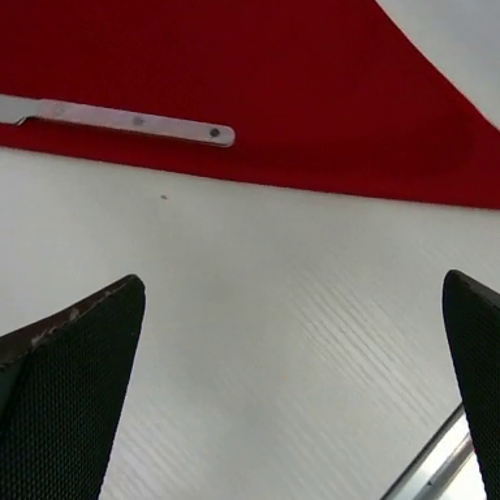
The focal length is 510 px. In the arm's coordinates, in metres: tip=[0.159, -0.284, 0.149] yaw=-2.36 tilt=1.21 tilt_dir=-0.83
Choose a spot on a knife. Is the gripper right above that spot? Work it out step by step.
Knife: pixel (65, 112)
Spot straight below the gripper: (266, 338)
Gap right in the picture: about -0.124 m
Gap up in the picture: about 0.131 m
Picture right, in the arm's axes = (cos(yaw), sin(yaw)) = (cos(-2.36), sin(-2.36)) = (-0.710, -0.704)
Picture up, in the arm's axes = (-sin(yaw), cos(yaw)) = (0.704, -0.710)
Move = gap right * picture right + gap up * picture up = -0.124 * (-0.710, -0.704) + 0.131 * (0.704, -0.710) = (0.180, -0.006) m
New position = tip + move = (0.159, -0.284) + (0.180, -0.006) = (0.339, -0.290) m
Length of the move = sqrt(0.180^2 + (-0.006)^2) = 0.180 m
Lined up (within 0.02 m)? 0.180 >= 0.02, so no
